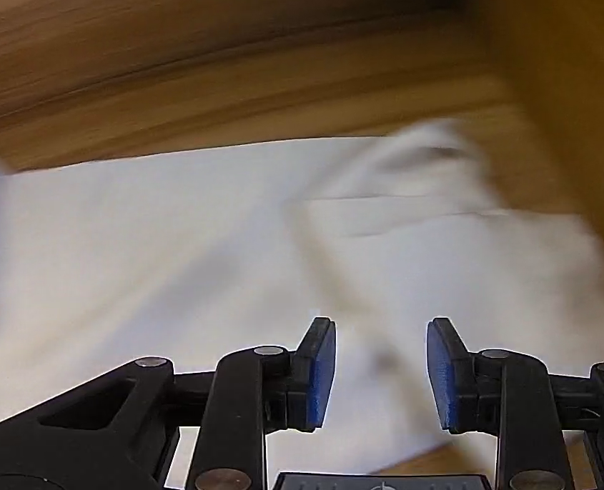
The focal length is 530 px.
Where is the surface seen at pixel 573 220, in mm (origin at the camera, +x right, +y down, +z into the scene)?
(132, -10, 240)

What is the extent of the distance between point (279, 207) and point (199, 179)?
0.047 metres

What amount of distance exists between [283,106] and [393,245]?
10.5 centimetres

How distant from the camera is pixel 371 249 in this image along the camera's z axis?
242 millimetres

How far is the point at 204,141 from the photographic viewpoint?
28.6cm

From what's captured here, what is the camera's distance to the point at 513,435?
0.065 m

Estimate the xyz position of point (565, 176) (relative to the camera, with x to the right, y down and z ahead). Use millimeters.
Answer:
(134, -34, 251)

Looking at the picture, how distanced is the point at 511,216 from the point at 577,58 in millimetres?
82

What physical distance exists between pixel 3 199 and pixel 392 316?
0.224 meters

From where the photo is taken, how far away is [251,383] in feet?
0.274

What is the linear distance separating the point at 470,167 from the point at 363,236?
0.068 meters

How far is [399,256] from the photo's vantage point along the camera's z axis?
23.9 cm

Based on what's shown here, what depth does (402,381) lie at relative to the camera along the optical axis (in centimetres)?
21.0

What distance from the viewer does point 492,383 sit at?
3.39 inches

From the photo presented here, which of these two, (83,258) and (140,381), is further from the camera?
(83,258)

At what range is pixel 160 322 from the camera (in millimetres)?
248

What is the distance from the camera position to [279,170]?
273mm

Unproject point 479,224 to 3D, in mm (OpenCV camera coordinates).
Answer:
(83, -9, 243)

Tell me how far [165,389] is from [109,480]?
0.024 metres

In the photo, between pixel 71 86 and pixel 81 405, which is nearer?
pixel 81 405
